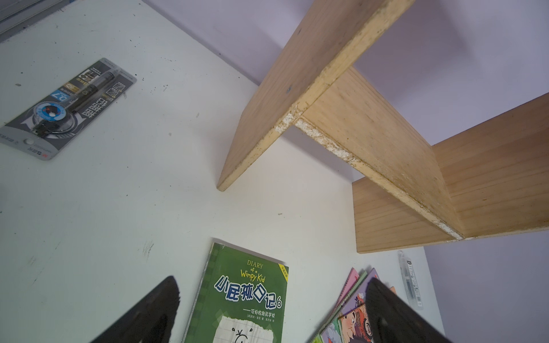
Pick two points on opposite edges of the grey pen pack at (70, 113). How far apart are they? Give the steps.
Physical span ≈ 6.5 cm
Opposite edges: (54, 90), (81, 130)
Span in pixels = √((81 - 54)² + (130 - 90)²) = 48 px
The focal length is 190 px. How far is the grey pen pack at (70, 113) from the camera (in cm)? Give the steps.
Distance from the camera = focal length × physical span / span in pixels = 190 × 6.5 / 48 = 25.7 cm
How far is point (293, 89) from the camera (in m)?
0.20
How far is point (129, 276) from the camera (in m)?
0.24
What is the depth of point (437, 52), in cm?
43.7
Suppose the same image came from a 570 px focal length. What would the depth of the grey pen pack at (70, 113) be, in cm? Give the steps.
Distance from the camera = focal length × physical span / span in pixels = 570 × 6.5 / 48 = 77.2 cm
